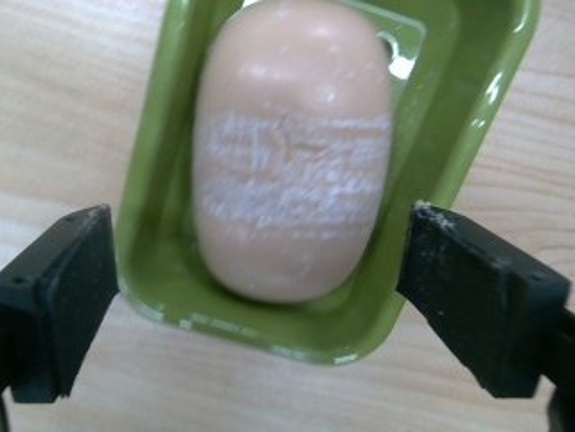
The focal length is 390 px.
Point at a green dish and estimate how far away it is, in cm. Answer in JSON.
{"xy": [457, 40], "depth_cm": 12.0}
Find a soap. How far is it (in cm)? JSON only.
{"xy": [291, 148], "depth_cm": 10.4}
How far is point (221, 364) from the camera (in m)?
0.171
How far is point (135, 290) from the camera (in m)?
0.121
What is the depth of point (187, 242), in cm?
14.1
